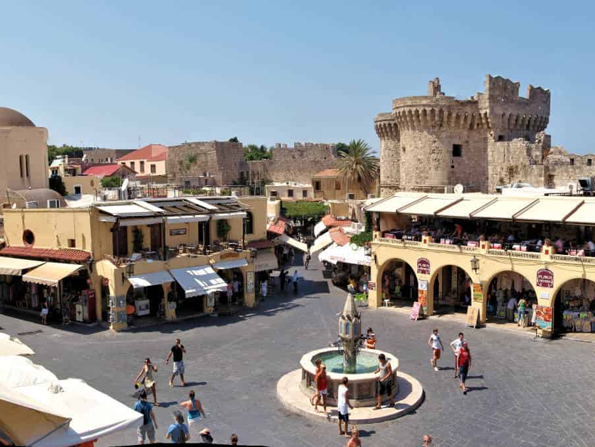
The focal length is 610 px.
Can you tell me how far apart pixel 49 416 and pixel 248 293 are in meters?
18.1

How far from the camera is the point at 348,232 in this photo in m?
37.8

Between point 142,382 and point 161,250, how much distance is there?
10.2 meters

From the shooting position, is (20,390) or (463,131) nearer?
(20,390)

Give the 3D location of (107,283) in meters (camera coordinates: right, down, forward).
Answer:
(-7.37, 2.33, 23.54)

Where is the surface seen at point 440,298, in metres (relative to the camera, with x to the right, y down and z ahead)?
(6.37, 3.33, 27.17)

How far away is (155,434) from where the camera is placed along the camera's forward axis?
1336 cm

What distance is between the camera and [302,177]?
72572 mm

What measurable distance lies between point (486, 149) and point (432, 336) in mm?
25733

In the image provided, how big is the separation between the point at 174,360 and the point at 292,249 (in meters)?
26.5

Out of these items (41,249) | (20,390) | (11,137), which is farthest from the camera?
(11,137)

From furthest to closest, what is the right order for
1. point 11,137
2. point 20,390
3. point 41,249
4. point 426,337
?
point 11,137 → point 41,249 → point 426,337 → point 20,390

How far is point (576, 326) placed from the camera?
21786 mm

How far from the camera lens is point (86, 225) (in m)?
24.0

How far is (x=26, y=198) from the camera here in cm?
3280

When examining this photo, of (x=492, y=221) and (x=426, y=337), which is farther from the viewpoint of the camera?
(x=492, y=221)

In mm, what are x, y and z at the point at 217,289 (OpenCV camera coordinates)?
(-3218, 2643, 24548)

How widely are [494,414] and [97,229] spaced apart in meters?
16.3

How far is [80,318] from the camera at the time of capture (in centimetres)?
2365

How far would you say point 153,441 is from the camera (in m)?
12.9

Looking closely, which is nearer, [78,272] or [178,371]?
[178,371]

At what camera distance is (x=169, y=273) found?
24279 mm

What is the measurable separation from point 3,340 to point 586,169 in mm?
31842
